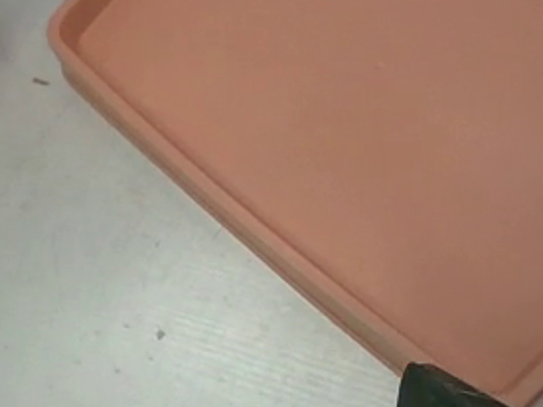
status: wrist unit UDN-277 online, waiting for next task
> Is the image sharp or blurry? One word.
Blurry
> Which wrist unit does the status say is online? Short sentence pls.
The wrist unit online is UDN-277.
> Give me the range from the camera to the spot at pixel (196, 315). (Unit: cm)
About 41.8 cm
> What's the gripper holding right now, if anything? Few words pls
nothing that can be seen
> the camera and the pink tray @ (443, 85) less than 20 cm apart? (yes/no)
No
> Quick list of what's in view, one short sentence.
There's a shallow orange-pink tray, a pale surface with some small dark specks, and a black object at the bottom edge.
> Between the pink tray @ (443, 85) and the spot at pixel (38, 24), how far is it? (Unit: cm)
About 25.8 cm
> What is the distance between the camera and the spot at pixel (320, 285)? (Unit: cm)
About 39.5 cm
